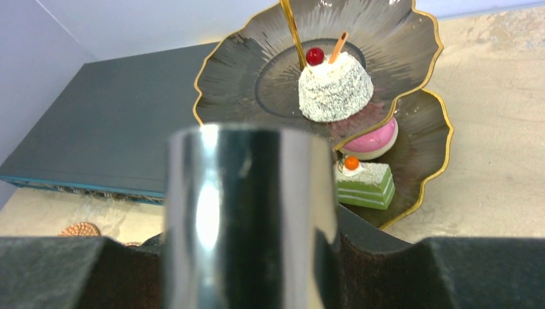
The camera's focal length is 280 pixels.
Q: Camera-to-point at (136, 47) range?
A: 637 millimetres
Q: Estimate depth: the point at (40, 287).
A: 31 millimetres
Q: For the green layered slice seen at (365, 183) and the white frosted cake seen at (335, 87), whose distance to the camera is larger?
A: the green layered slice
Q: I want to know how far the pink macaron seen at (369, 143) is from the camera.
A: 287 millimetres
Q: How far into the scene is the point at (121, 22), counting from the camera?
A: 586 millimetres
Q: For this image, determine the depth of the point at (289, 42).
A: 279 millimetres
